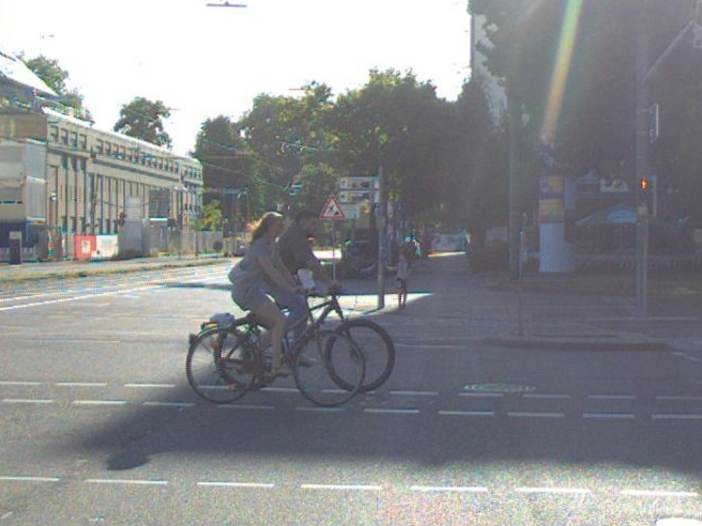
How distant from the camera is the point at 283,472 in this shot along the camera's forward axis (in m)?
11.9

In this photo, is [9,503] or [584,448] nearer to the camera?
[9,503]

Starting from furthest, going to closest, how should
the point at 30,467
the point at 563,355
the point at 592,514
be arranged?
the point at 563,355
the point at 30,467
the point at 592,514

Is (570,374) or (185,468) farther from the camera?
(570,374)

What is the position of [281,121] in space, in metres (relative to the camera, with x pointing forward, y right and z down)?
(79.37, -3.12, -6.15)

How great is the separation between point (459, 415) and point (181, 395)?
8.75 feet

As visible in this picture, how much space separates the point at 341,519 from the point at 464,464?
2.62m

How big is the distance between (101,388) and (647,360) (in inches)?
299

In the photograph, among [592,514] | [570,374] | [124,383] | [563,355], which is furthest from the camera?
[563,355]

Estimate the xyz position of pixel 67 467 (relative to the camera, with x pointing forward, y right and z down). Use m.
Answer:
(12.16, -1.94, 1.34)

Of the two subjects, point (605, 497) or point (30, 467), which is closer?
point (605, 497)

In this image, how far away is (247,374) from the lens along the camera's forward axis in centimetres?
1686

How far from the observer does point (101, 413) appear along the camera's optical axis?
51.5ft

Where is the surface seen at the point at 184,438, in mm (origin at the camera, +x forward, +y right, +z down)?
(13988, -1317, 1335)

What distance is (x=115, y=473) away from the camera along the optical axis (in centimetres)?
1186

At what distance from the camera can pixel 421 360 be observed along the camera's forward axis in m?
22.1

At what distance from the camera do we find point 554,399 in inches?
694

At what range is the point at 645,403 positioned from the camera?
17.3m

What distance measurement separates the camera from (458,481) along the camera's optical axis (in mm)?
11594

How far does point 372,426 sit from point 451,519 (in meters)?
4.87

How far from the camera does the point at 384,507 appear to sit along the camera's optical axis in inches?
417

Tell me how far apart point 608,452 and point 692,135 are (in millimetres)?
32032

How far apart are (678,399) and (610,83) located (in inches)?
1249
